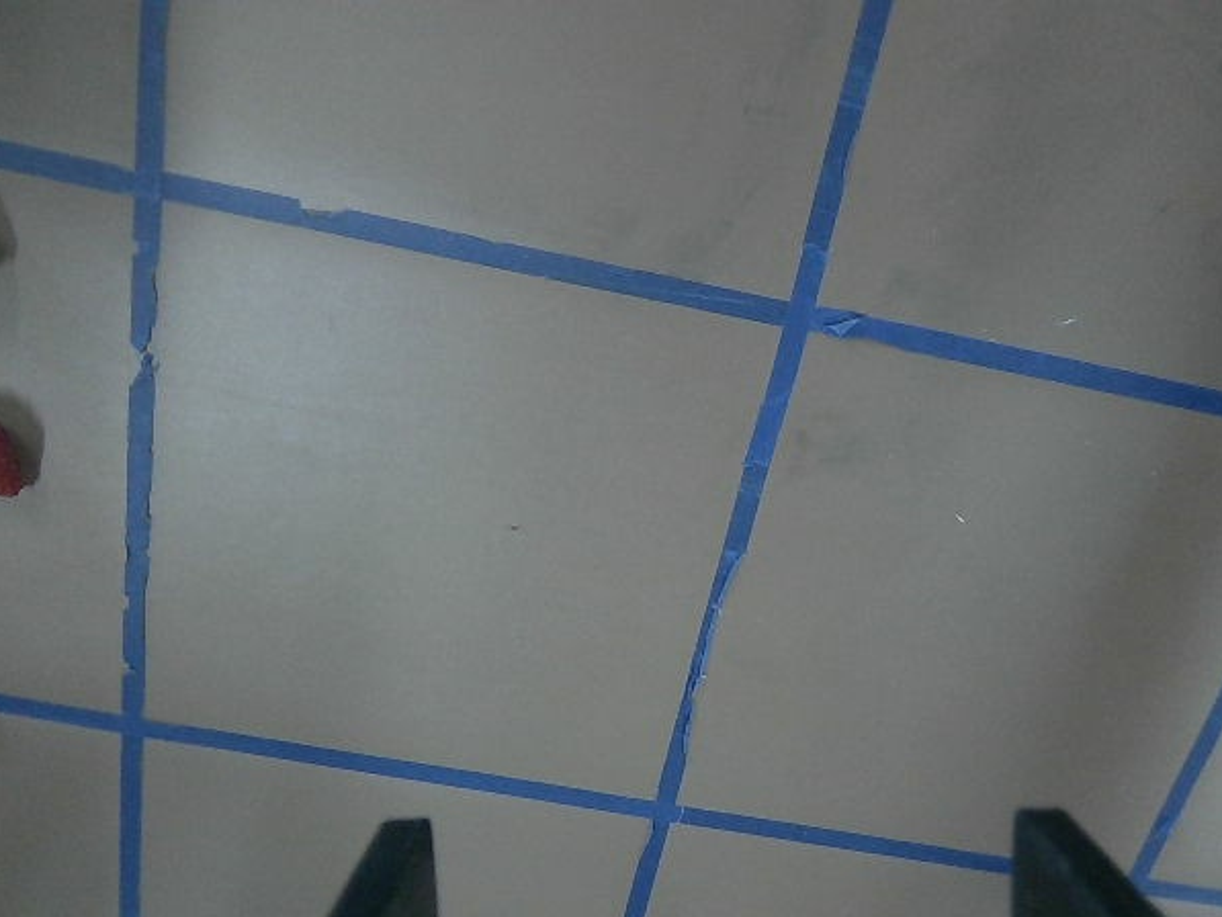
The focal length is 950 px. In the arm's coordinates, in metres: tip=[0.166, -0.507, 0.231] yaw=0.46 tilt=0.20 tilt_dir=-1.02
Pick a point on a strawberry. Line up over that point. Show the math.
Strawberry: pixel (3, 461)
Spot straight below the gripper: (669, 467)
Gap right in the image: about -0.254 m
Gap up in the image: about 0.015 m
Image right, in the arm's axes = (cos(yaw), sin(yaw)) = (cos(0.46), sin(0.46)) = (0.896, 0.444)
Image up, in the arm's axes = (-sin(yaw), cos(yaw)) = (-0.444, 0.896)
Move = gap right * image right + gap up * image up = -0.254 * (0.896, 0.444) + 0.015 * (-0.444, 0.896) = (-0.234, -0.099) m
Target = tip + move = (0.166, -0.507) + (-0.234, -0.099) = (-0.068, -0.606) m
Length of the move = sqrt((-0.234)^2 + (-0.099)^2) = 0.254 m
Lined up before moving (within 0.02 m)? 0.254 >= 0.02, so no
